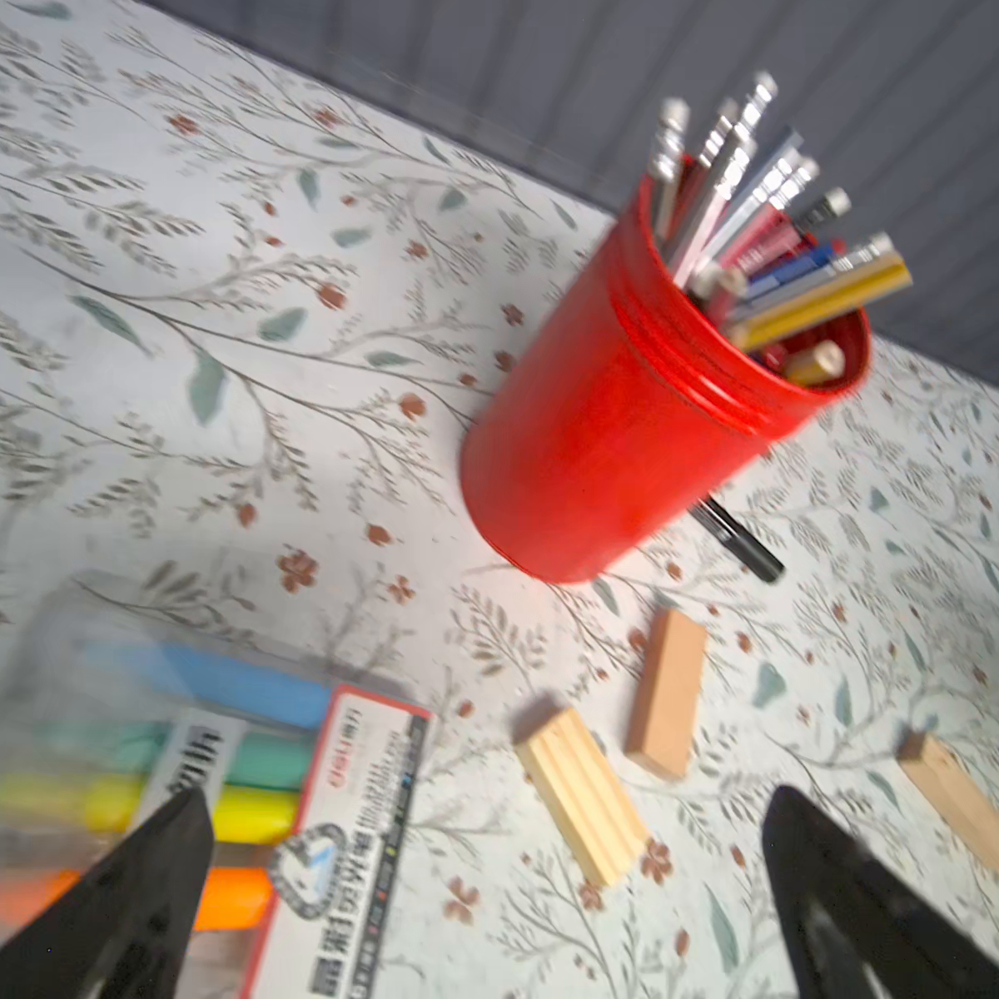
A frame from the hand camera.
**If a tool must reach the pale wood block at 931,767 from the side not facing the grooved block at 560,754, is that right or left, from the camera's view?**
right

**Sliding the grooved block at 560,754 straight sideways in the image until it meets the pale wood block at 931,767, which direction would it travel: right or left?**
right

